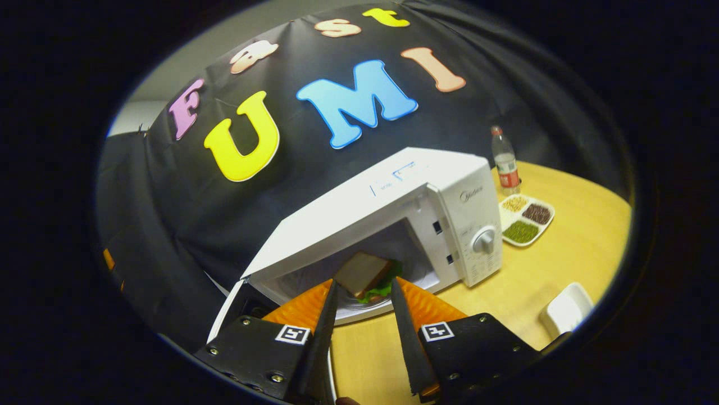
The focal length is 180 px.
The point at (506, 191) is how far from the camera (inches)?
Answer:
approximately 15.8 inches
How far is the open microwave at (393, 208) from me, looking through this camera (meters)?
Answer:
approximately 0.215 meters
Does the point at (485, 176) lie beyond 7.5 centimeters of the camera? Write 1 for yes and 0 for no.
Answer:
1
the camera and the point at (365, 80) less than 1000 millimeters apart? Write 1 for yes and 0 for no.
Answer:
1
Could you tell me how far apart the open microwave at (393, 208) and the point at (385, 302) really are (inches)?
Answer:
approximately 9.0 inches
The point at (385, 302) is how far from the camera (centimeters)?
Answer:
approximately 30.5 centimeters
